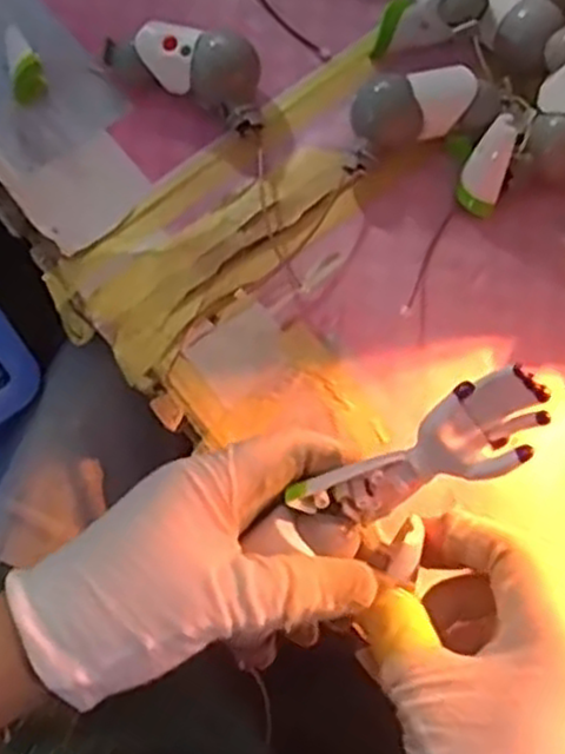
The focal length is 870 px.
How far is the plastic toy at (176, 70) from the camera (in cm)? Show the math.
Endpoints: (102, 55), (262, 118)
True span ≈ 8.6 cm
Span in pixels = sqrt((262 - 102)^2 + (118 - 55)^2) = 172 px
Depth = focal length * true span / span in pixels = 870 * 8.6 / 172 = 43.5 cm
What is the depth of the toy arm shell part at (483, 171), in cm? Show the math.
Endpoints: (506, 112), (473, 215)
True span ≈ 5.2 cm
Span in pixels = sqrt((506 - 473)^2 + (215 - 112)^2) = 108 px
Depth = focal length * true span / span in pixels = 870 * 5.2 / 108 = 41.9 cm
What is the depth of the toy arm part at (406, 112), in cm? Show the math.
Endpoints: (350, 110), (476, 94)
True span ≈ 6.3 cm
Span in pixels = sqrt((476 - 350)^2 + (110 - 94)^2) = 127 px
Depth = focal length * true span / span in pixels = 870 * 6.3 / 127 = 43.2 cm
